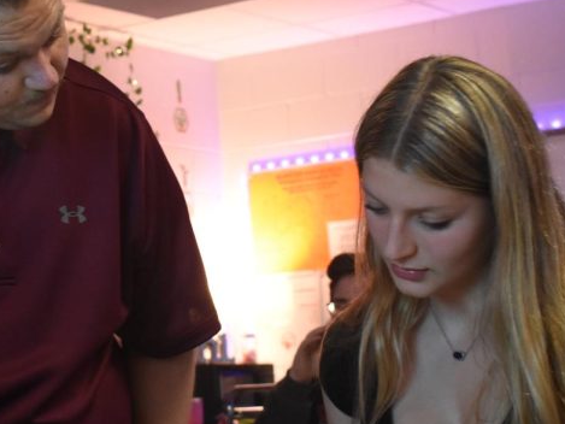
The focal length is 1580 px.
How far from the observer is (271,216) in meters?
9.00

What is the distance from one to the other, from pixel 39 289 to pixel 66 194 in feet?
0.48

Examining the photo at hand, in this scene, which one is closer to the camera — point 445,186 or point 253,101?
point 445,186

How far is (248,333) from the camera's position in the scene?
8.95m

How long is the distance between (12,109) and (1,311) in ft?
0.85

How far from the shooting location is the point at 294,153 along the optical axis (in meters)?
8.92

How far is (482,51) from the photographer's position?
843 centimetres

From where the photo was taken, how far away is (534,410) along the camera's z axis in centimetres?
194

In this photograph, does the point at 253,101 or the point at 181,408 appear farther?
the point at 253,101

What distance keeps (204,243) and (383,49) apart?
1.47 meters

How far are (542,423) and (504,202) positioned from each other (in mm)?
280

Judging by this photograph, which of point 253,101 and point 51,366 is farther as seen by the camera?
point 253,101

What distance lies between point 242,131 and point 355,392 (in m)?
6.95

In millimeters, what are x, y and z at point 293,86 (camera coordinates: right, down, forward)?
(60, -709, 8951)

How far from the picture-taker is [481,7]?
8.42m

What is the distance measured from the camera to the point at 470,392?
2.06m

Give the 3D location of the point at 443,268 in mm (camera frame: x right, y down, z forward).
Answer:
(205, 71, 2053)

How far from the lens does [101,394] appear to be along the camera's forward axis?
81.1 inches

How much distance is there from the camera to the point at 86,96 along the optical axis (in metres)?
2.20

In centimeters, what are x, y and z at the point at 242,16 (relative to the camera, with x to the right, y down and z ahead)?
(-20, -100, 808)

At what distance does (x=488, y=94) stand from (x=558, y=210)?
0.18m
